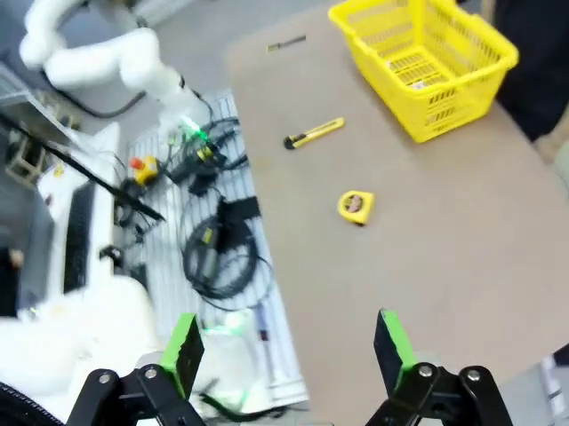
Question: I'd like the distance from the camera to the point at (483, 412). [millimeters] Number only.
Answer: 71

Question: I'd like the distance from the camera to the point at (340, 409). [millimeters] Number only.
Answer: 467

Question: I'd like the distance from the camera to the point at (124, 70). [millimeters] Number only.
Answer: 740

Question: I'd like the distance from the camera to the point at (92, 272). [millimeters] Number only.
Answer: 881

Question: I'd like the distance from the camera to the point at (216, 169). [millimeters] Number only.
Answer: 924

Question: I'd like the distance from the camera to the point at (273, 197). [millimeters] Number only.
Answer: 682

